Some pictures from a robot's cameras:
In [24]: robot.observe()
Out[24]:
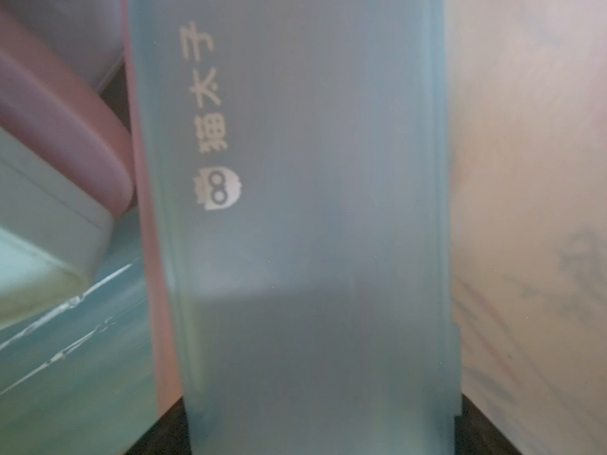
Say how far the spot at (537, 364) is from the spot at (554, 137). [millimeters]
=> 93 millimeters
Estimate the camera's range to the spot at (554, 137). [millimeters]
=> 120 millimeters
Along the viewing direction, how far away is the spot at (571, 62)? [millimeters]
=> 121 millimeters
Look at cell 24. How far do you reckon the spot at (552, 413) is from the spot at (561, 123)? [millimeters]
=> 116 millimeters
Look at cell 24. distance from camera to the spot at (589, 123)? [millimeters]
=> 117 millimeters
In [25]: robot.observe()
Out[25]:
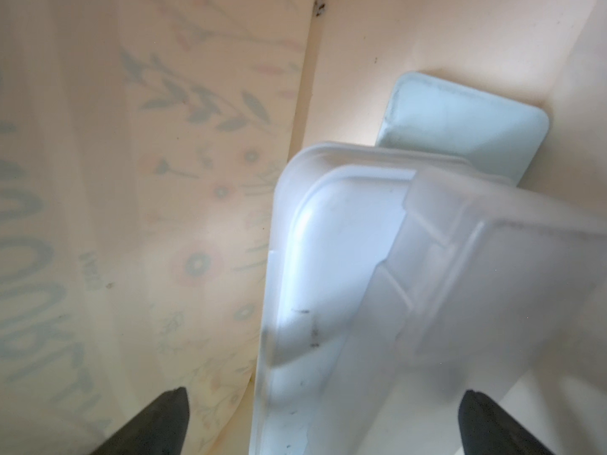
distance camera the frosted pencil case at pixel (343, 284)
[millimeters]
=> 82 millimeters
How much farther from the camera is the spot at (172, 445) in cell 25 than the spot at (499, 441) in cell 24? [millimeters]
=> 24 millimeters
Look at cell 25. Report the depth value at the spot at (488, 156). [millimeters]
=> 110 millimeters
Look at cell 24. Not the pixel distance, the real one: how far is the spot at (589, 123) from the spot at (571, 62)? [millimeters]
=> 27 millimeters
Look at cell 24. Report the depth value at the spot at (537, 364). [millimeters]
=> 110 millimeters
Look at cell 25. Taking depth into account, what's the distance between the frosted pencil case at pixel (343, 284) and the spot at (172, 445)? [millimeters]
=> 71 millimeters
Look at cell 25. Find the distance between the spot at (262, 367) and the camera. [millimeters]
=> 98 millimeters
